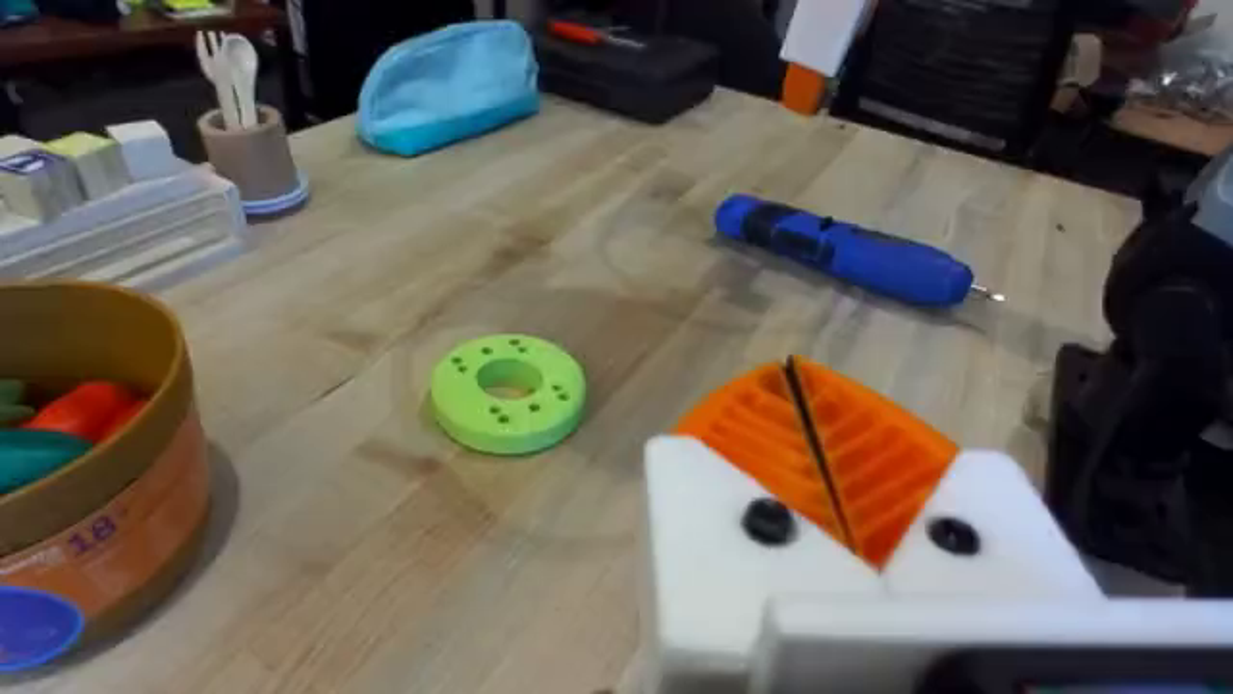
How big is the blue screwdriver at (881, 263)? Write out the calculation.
True span ≈ 24.5 cm
Endpoints: (715, 216), (1004, 298)
Span in pixels = √((1004 − 715)² + (298 − 216)²) = 300 px
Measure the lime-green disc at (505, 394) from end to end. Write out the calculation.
True span ≈ 8.5 cm
Endpoints: (432, 394), (584, 394)
Span in pixels = 584 − 432 = 152 px
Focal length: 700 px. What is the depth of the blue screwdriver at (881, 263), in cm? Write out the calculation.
Depth = focal length × true span ÷ span in pixels = 700 × 24.5 ÷ 300 = 57.2 cm
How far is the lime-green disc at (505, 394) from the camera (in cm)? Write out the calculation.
Depth = focal length × true span ÷ span in pixels = 700 × 8.5 ÷ 152 = 39.1 cm
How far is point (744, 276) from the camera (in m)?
0.56
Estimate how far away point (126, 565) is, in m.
0.27
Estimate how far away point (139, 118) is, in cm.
284.7
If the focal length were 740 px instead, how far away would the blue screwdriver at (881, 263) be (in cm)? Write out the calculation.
Depth = focal length × true span ÷ span in pixels = 740 × 24.5 ÷ 300 = 60.4 cm
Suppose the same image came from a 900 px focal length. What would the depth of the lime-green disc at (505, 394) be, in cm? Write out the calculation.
Depth = focal length × true span ÷ span in pixels = 900 × 8.5 ÷ 152 = 50.3 cm
